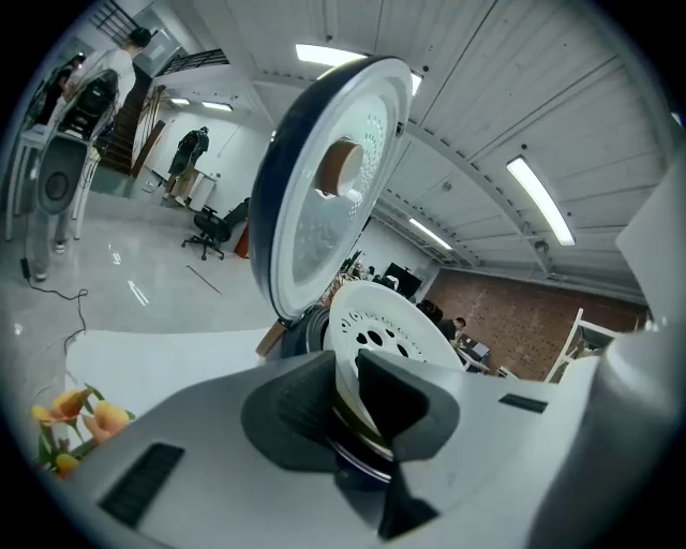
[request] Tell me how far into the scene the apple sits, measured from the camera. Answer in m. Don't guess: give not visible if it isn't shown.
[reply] not visible
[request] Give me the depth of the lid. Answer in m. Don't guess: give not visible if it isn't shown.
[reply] Estimated at 0.09 m.
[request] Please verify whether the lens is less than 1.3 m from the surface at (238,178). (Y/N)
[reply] N.
